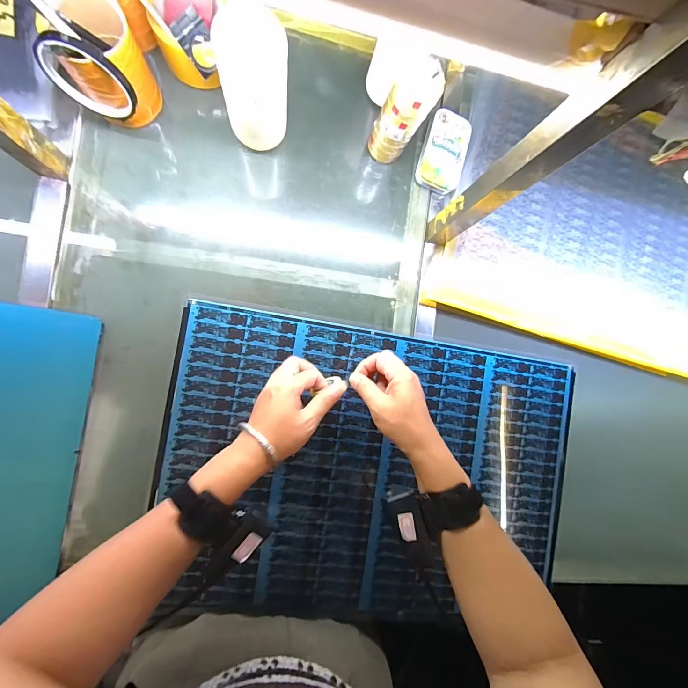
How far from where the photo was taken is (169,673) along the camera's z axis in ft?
1.201

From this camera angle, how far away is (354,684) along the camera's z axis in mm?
375

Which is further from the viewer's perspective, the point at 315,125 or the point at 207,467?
the point at 315,125

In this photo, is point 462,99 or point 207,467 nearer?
point 207,467

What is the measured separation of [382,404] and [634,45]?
1.077 ft

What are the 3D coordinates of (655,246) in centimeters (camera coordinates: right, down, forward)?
(53.4, -16.6, 58.2)

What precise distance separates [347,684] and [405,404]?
0.310m

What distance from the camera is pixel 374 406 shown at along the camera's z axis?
1.233 ft

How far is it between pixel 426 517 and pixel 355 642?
10.13 inches

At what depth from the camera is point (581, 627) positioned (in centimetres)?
144.6

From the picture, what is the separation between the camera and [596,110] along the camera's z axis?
234 millimetres

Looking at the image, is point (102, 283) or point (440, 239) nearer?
point (102, 283)

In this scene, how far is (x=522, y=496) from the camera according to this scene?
53.4 cm

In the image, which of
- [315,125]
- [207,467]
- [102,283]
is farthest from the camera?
[315,125]

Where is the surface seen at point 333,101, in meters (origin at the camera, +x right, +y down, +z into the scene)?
(-0.015, -0.348, 0.487)

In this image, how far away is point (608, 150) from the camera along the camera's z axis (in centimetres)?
54.7

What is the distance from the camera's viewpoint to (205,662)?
0.377 meters

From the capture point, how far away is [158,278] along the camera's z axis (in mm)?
448

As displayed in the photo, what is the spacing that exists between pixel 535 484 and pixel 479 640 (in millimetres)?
292

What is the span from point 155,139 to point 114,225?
0.424 feet

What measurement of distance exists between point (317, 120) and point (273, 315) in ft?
0.946

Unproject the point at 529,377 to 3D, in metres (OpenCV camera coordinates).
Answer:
(0.296, 0.053, 0.541)

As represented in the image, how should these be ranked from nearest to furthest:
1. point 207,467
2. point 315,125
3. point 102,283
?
1. point 207,467
2. point 102,283
3. point 315,125
